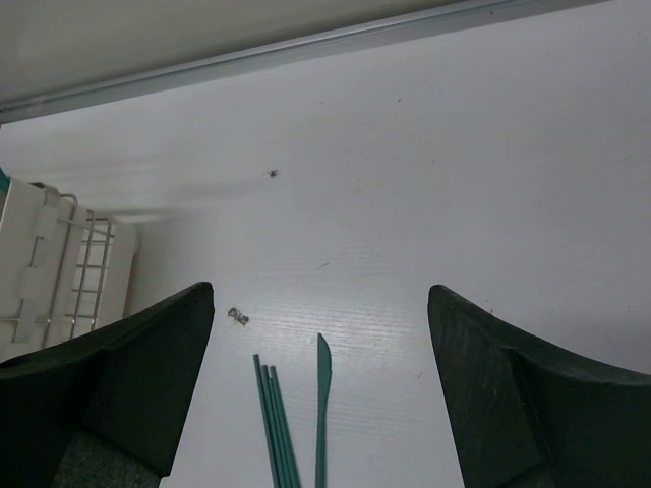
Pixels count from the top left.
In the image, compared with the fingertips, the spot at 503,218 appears higher.
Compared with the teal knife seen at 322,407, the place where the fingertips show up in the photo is higher.
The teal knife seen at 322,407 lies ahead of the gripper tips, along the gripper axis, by 43 millimetres.
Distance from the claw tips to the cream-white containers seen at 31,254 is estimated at 356 millimetres.
